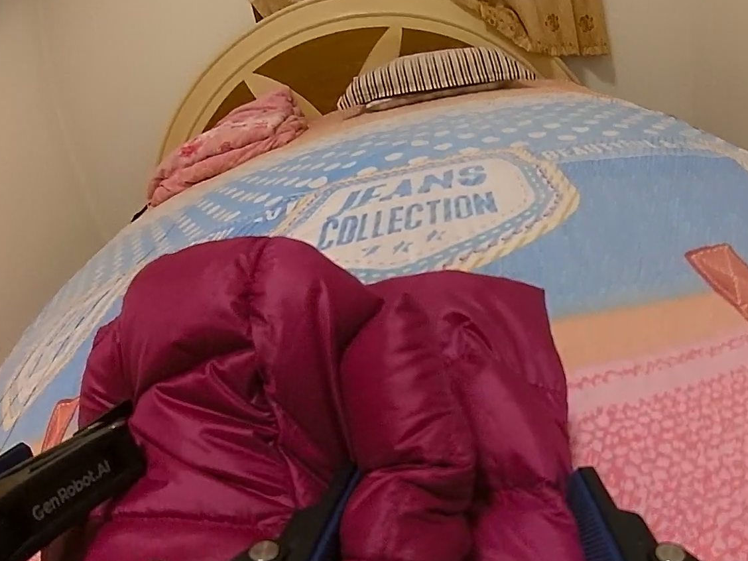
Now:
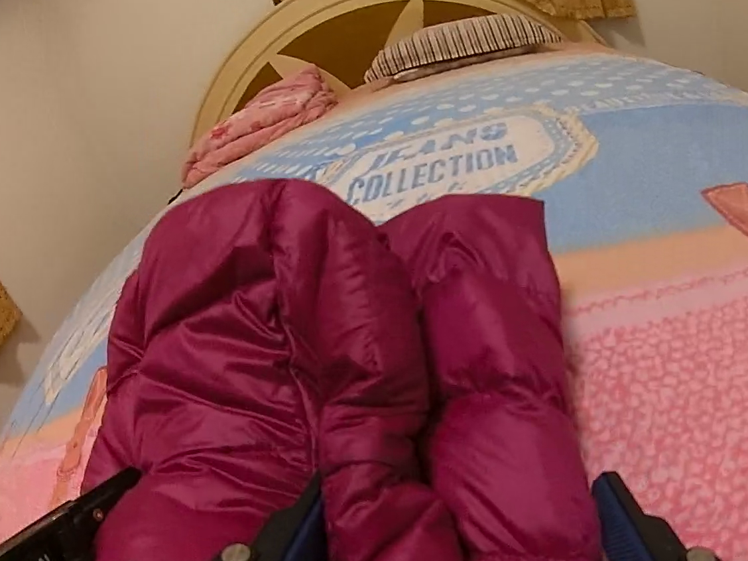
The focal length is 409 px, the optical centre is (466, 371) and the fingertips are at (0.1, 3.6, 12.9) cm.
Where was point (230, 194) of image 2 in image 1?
[208, 251]
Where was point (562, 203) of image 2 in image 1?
[547, 263]
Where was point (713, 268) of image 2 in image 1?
[700, 339]
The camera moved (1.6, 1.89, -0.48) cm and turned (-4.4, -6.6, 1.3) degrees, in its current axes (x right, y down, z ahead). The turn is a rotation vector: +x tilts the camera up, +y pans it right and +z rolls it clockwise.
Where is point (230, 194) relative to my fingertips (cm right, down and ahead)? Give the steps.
Match in image 1: (208, 251)
Lens distortion: too large to triangulate
Depth ≈ 11.7 cm
Right of the camera ≈ -8.4 cm
Down from the camera ≈ -6.3 cm
From the fingertips = (right, down, depth) - fingertips = (-8.4, -6.3, 11.7) - (0.1, 3.6, 12.9) = (-8.5, -9.9, -1.2) cm
Between the fingers? no
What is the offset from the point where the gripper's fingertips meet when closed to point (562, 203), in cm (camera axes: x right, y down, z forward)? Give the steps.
Match in image 1: (547, 263)
Lens distortion: too large to triangulate
Depth ≈ 24.2 cm
Right of the camera ≈ 6.2 cm
Down from the camera ≈ -10.8 cm
From the fingertips = (right, down, depth) - fingertips = (6.2, -10.8, 24.2) - (0.1, 3.6, 12.9) = (6.1, -14.4, 11.3) cm
Between the fingers? no
